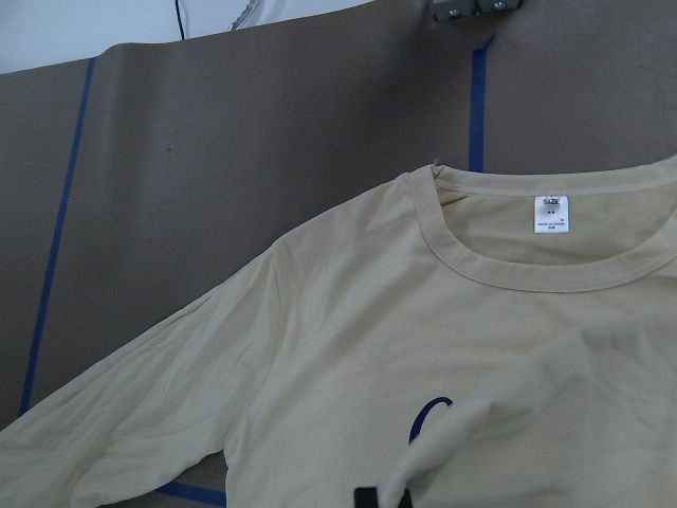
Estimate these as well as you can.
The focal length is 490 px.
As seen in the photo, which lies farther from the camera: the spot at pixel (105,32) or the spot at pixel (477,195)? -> the spot at pixel (105,32)
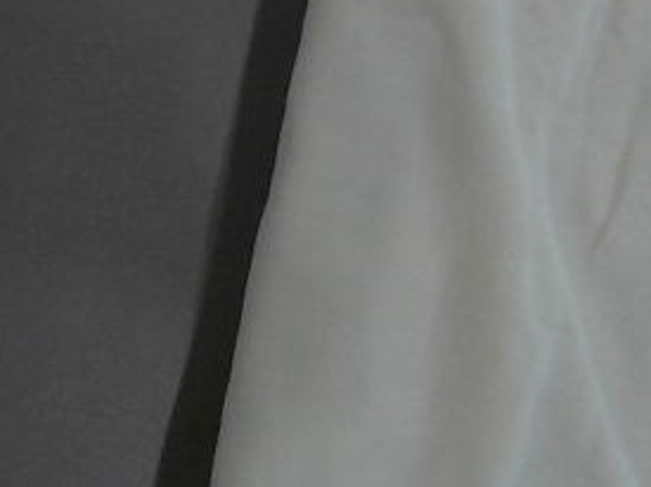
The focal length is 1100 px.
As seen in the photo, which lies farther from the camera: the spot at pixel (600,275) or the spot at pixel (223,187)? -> the spot at pixel (600,275)
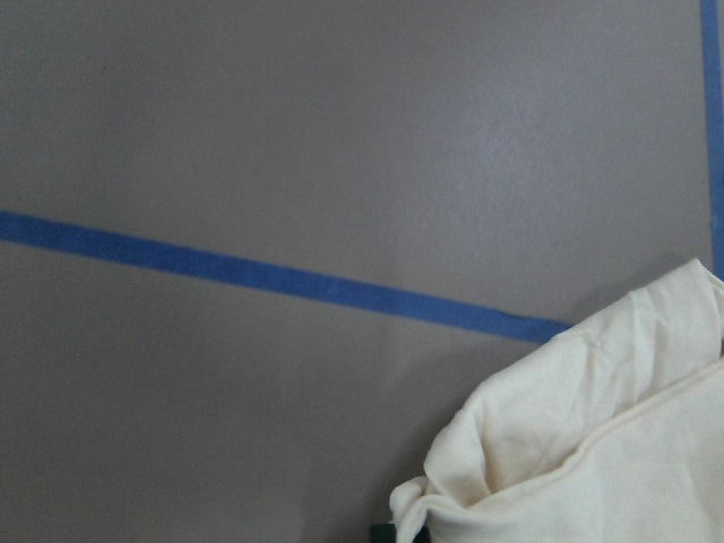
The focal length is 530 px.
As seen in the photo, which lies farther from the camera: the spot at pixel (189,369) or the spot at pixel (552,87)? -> the spot at pixel (552,87)
